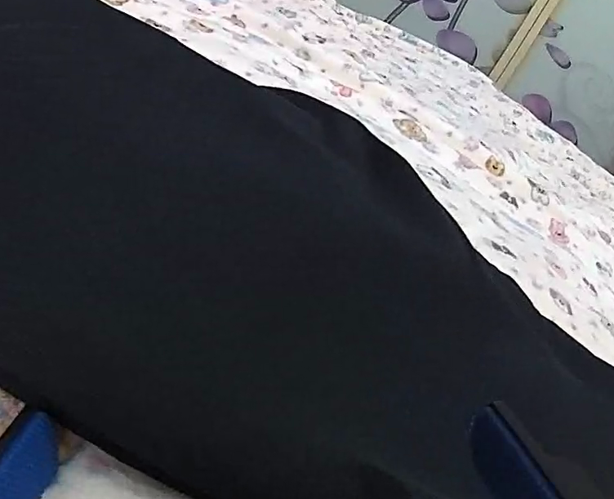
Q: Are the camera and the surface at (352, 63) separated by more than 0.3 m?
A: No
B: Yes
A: B
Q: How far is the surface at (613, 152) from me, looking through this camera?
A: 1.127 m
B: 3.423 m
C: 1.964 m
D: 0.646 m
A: C
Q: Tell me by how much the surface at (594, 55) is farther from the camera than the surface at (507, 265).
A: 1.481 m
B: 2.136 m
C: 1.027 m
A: A
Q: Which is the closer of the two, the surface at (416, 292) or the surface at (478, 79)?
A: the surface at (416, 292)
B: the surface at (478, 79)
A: A
